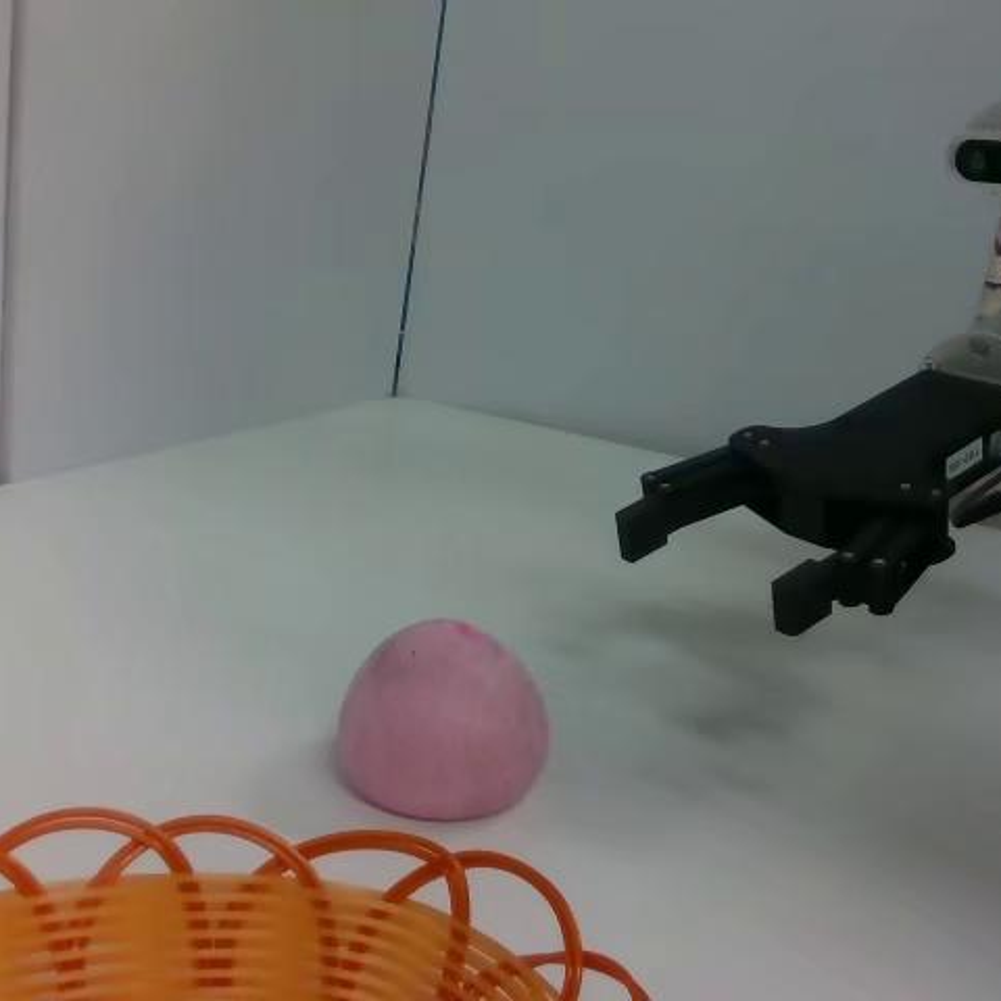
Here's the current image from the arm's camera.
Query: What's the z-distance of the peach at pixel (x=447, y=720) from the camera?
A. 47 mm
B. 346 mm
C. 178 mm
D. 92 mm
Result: B.
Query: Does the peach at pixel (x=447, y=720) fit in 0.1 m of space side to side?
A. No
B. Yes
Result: B.
